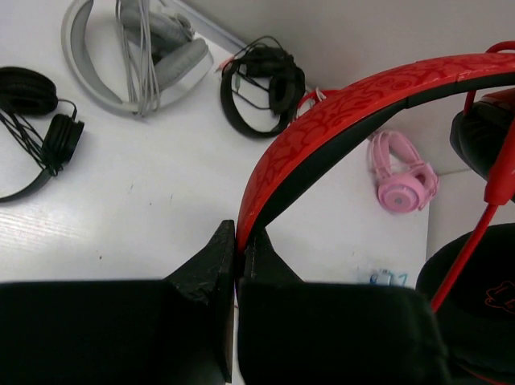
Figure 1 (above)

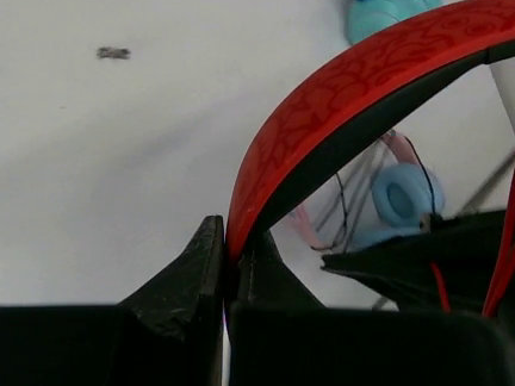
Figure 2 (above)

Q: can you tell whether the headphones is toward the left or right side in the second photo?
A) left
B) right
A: B)
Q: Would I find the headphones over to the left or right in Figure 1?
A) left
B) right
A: B)
